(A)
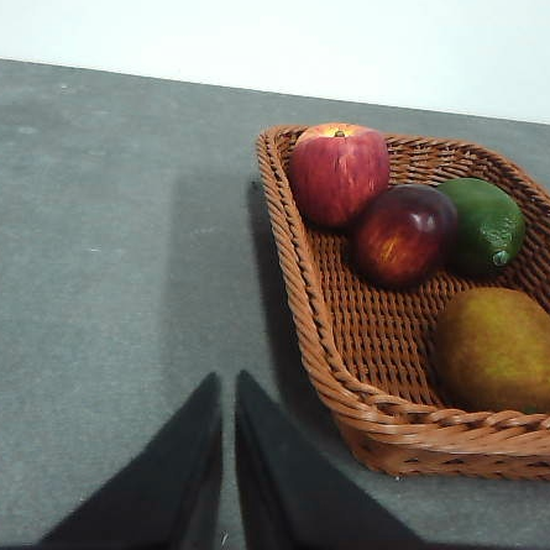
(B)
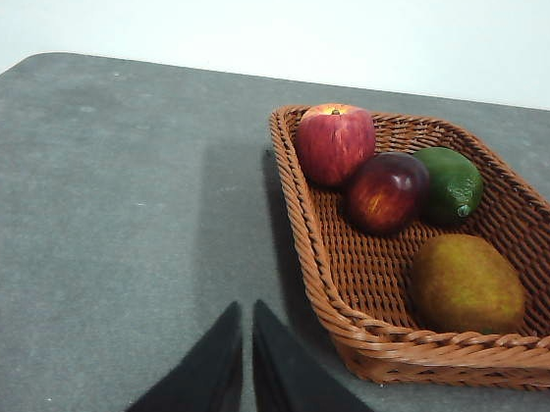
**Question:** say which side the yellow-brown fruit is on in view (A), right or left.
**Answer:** right

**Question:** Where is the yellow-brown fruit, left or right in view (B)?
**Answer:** right

